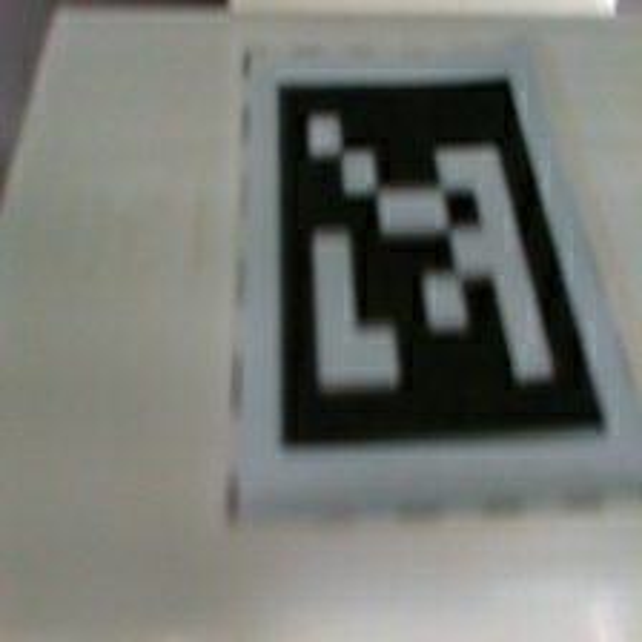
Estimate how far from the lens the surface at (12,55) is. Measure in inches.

7.9 inches.

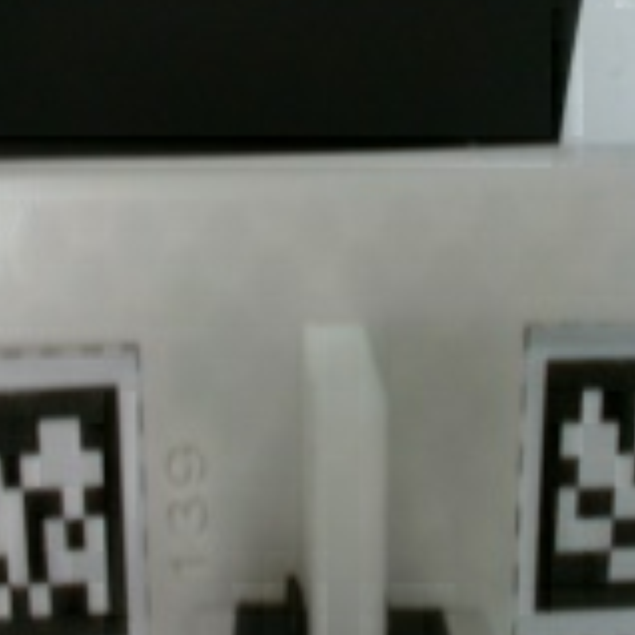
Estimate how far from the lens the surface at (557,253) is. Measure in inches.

3.1 inches.

